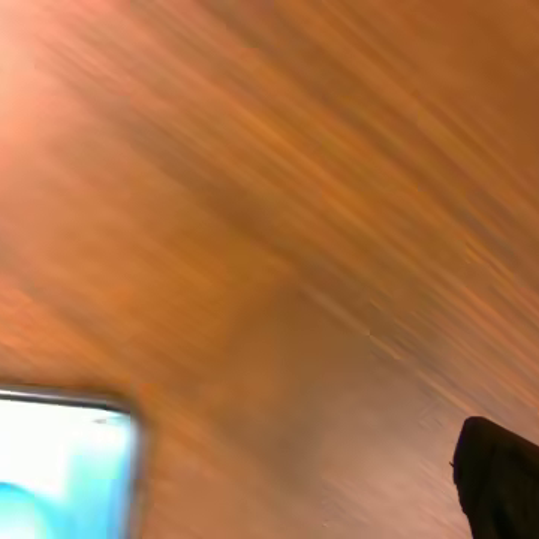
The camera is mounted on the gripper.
1. How far would my fingertips travel in a straight line to get to the phone at pixel (65, 442)? (Unit: cm)
7.1 cm
